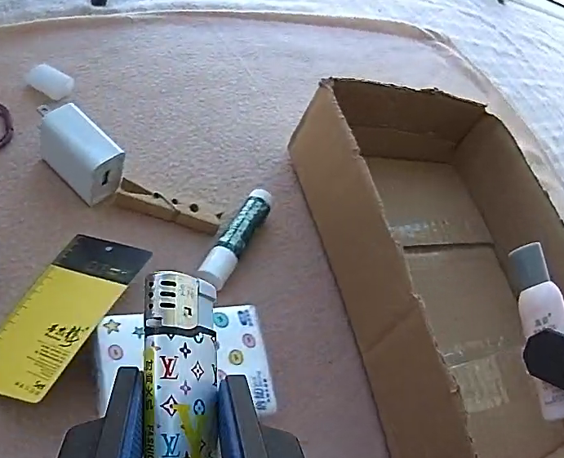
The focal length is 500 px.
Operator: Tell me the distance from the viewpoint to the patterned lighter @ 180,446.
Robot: 10.6 centimetres
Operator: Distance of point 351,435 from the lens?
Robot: 24.4 centimetres
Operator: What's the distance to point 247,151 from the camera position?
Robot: 33.2 centimetres
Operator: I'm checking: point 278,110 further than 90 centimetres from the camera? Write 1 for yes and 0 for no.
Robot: 0
